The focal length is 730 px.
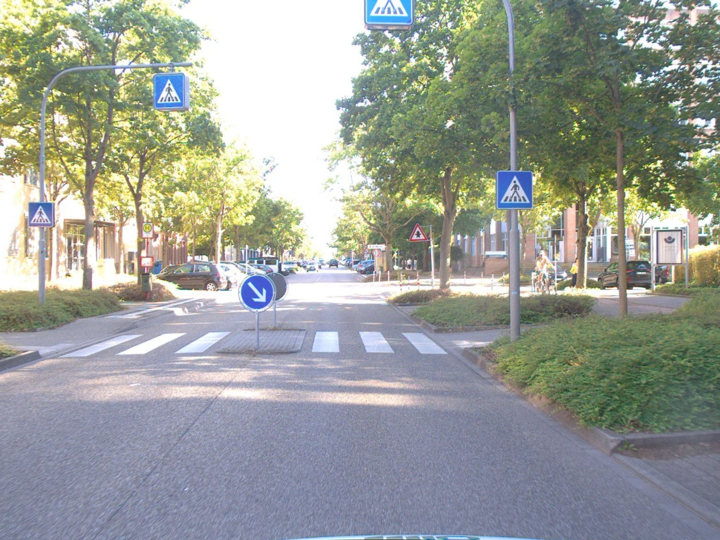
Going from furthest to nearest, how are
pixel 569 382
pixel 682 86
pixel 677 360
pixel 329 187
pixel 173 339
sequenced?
pixel 329 187 > pixel 173 339 > pixel 682 86 > pixel 569 382 > pixel 677 360

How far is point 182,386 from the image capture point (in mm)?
9298

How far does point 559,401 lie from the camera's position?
7.77 metres

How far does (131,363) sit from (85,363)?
2.57ft

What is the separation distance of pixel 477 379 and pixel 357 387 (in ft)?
6.23

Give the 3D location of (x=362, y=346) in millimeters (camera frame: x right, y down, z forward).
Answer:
(47, 1400, 13920)

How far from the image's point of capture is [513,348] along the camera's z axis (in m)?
10.5

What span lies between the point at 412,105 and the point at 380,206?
3370 centimetres

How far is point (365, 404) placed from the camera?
319 inches

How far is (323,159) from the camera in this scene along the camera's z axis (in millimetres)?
63513

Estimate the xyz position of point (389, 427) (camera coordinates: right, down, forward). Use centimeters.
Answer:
(29, 145, 700)

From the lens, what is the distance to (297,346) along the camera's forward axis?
13.4m

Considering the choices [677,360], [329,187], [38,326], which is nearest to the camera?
[677,360]

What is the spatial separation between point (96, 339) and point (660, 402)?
42.2 ft

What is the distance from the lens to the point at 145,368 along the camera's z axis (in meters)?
11.1

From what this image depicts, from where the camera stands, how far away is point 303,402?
8.29 metres

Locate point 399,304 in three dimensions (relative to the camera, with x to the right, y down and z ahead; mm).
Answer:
(1524, 1264, 27748)

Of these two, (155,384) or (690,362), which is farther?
(155,384)

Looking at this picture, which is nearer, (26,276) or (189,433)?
(189,433)

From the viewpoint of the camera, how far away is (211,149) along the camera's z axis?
30.1 metres

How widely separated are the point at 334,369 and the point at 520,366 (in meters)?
2.87

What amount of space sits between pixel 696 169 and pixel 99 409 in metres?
10.1

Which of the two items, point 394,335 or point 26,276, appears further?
point 26,276
